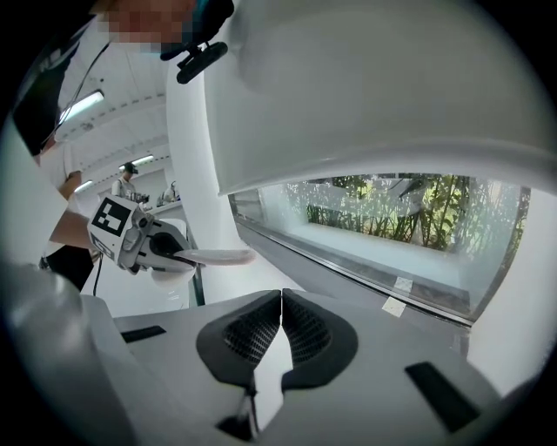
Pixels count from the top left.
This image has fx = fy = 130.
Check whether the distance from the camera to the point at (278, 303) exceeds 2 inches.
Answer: yes
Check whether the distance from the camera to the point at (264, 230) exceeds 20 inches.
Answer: yes
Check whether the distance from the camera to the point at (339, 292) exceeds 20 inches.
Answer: no
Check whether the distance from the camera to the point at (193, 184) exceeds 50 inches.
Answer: no
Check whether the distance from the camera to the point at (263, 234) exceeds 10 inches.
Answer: yes
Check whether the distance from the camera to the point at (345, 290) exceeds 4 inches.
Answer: yes
